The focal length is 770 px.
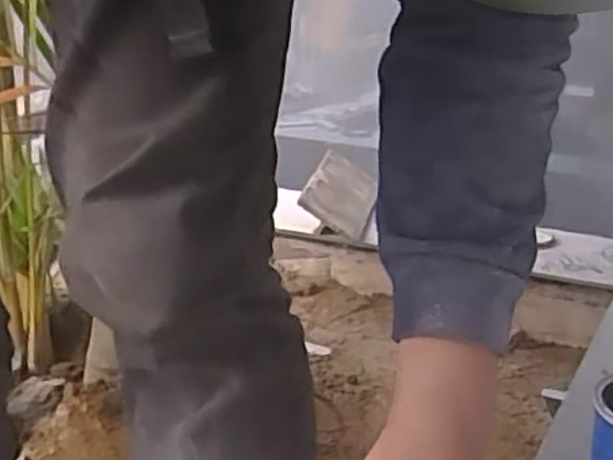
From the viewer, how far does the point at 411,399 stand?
1.049ft

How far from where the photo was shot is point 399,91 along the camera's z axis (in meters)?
0.383

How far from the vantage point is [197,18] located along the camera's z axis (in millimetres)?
404

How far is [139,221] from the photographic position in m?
0.424

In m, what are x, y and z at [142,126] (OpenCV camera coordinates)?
(-0.082, -0.053, 0.418)

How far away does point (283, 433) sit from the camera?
0.473 meters

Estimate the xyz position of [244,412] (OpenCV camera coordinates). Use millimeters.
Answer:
(-35, 109, 464)

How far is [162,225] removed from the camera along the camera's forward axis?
425 mm

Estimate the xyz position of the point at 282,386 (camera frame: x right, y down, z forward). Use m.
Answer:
(-0.013, 0.097, 0.477)

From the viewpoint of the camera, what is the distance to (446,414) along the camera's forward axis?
308 millimetres

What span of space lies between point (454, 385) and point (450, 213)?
77 millimetres

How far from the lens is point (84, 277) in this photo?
0.423 meters

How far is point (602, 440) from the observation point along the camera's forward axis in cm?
60.5

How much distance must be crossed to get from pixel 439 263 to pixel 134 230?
174mm
